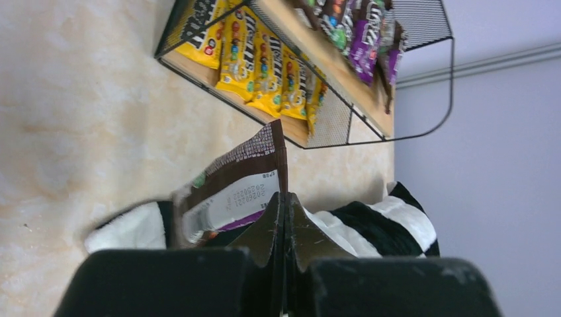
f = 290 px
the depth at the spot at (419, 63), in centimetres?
Approximately 84.7cm.
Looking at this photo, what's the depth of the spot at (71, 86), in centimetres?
Approximately 26.8cm.
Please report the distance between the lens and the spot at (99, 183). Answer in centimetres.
Approximately 28.2cm.
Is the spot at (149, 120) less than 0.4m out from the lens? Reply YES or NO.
YES.
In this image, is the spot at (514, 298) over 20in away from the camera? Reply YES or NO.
YES.
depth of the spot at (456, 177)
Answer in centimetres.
Approximately 83.6cm.
